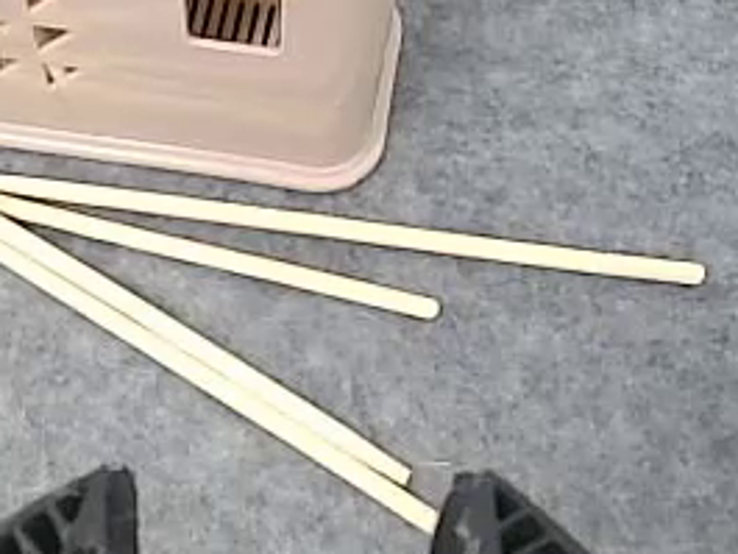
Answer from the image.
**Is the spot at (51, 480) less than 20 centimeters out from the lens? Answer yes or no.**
no

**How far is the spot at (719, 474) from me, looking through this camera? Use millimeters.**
approx. 315 millimeters

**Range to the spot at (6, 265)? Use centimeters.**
approx. 32.6 centimeters

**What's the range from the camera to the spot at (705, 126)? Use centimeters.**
approx. 36.4 centimeters

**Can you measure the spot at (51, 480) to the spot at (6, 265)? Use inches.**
approx. 2.4 inches

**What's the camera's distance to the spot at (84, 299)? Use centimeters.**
approx. 32.1 centimeters

